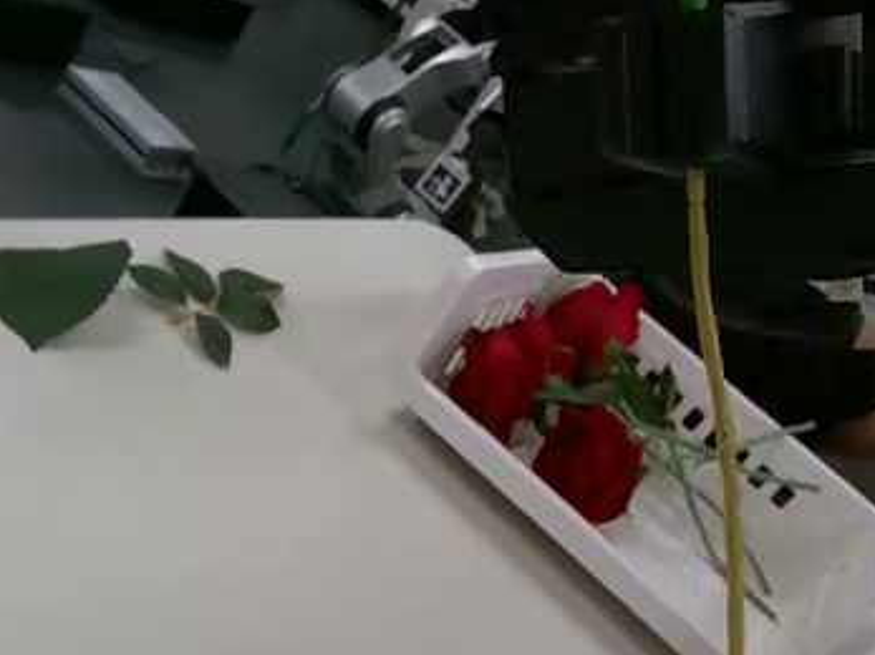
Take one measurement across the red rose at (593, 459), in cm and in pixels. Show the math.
Real size: about 7.6 cm
Edges: (555, 426), (632, 494)
Size in pixels = sqrt((632 - 555)^2 + (494 - 426)^2) = 103 px
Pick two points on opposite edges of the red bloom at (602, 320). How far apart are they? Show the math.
Real size: about 5.3 cm
Edges: (580, 290), (617, 341)
Size in pixels = sqrt((617 - 580)^2 + (341 - 290)^2) = 63 px
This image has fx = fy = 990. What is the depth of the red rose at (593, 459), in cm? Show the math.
Distance = focal length * real size / size in pixels = 990 * 7.6 / 103 = 73.0 cm
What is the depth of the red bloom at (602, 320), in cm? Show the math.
Distance = focal length * real size / size in pixels = 990 * 5.3 / 63 = 83.3 cm
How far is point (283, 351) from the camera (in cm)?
69.1
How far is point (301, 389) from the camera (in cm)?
66.5
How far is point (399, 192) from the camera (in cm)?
246.5
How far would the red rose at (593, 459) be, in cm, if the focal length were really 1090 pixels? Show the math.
Distance = focal length * real size / size in pixels = 1090 * 7.6 / 103 = 80.4 cm
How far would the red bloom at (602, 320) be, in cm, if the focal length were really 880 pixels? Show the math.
Distance = focal length * real size / size in pixels = 880 * 5.3 / 63 = 74.0 cm
